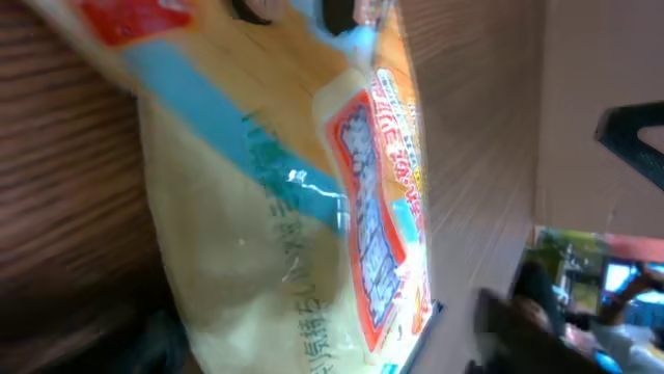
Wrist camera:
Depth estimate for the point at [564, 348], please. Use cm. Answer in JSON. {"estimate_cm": 6.2}
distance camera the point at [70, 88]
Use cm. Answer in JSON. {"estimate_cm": 7.2}
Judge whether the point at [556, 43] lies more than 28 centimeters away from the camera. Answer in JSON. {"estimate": true}
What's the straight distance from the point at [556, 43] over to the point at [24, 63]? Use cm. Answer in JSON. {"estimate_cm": 62.7}
